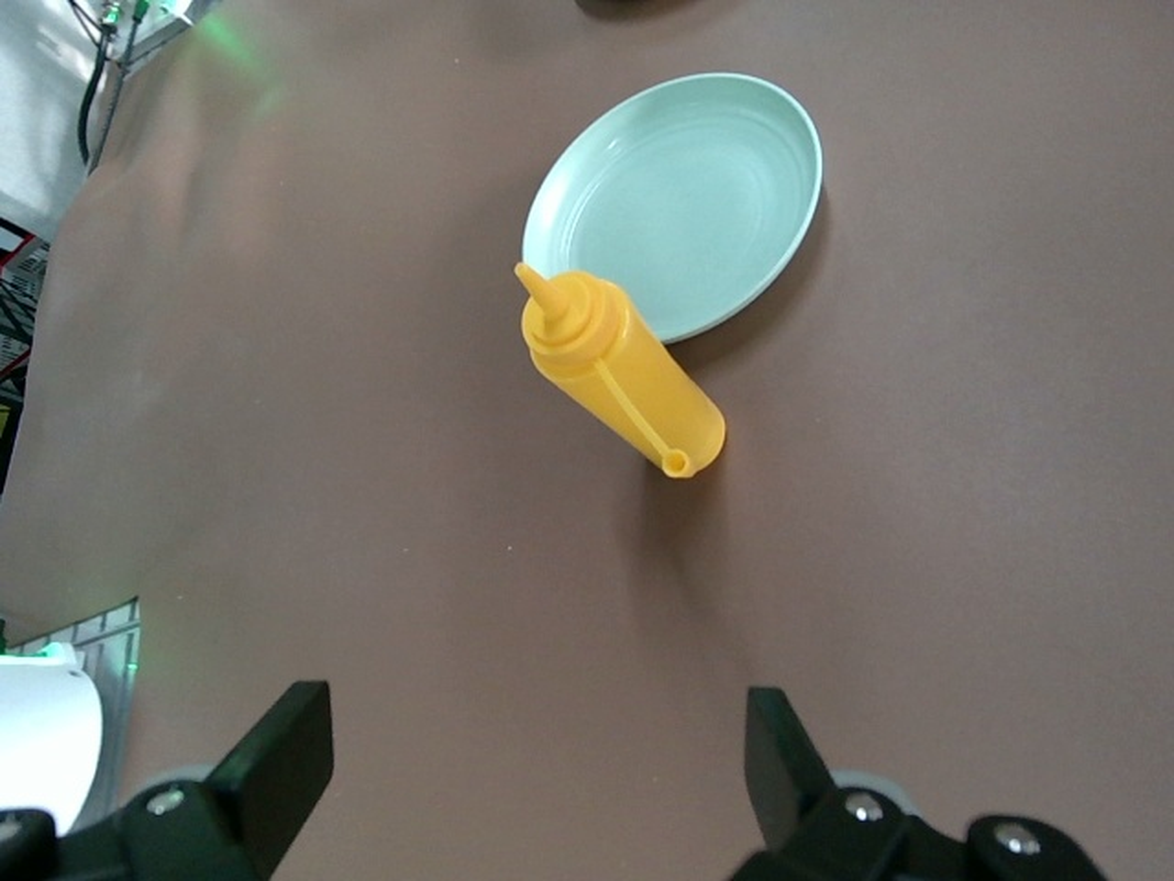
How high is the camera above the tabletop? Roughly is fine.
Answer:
14 inches
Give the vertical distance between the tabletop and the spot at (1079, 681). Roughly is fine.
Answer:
0 inches
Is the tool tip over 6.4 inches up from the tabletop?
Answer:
yes
